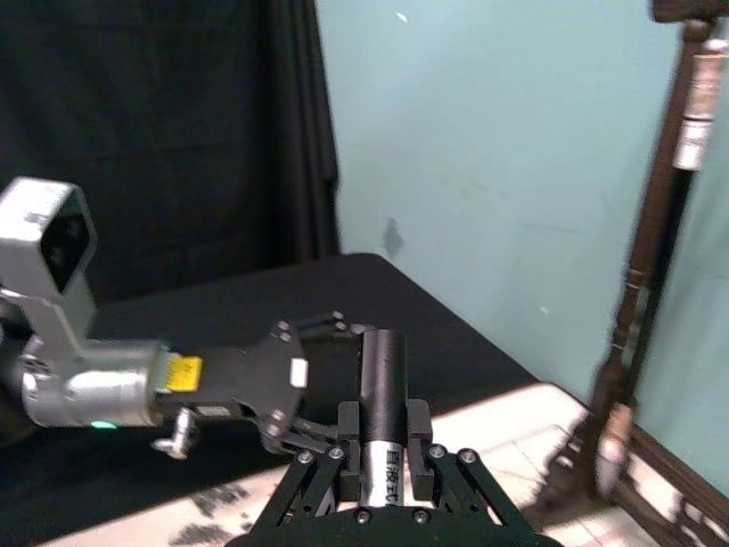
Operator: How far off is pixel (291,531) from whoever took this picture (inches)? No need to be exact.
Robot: 4in
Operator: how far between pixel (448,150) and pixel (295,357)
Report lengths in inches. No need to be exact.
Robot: 14in
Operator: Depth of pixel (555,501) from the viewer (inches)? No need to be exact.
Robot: 13in
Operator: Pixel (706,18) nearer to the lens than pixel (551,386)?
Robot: yes
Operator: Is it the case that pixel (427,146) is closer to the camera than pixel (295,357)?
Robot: no
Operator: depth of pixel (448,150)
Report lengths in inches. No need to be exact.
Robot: 22in
